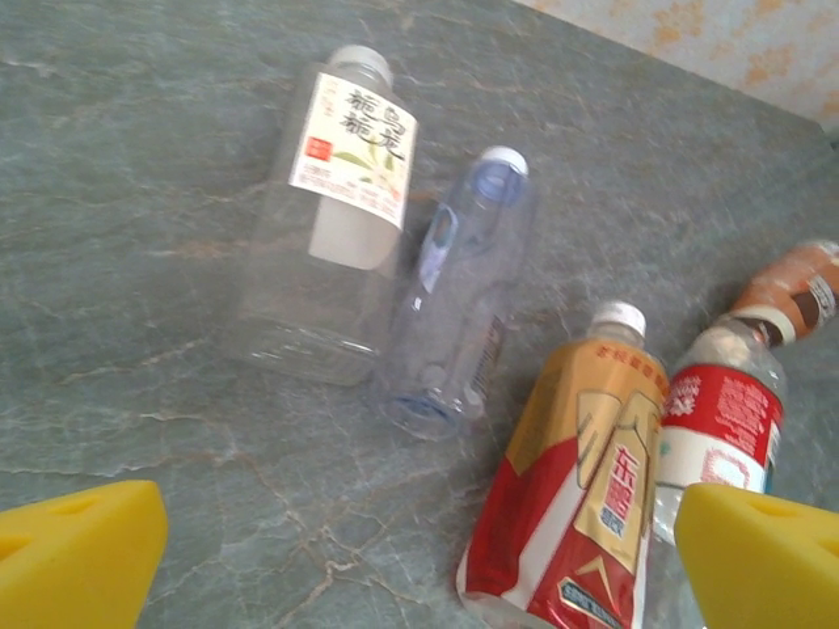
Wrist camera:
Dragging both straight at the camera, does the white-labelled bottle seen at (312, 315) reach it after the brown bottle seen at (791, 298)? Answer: No
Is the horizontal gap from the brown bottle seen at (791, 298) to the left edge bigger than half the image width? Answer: Yes
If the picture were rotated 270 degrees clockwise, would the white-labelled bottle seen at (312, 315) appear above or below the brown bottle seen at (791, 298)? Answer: Below
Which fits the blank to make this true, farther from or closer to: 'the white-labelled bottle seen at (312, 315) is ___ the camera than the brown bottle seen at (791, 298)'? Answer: Closer to
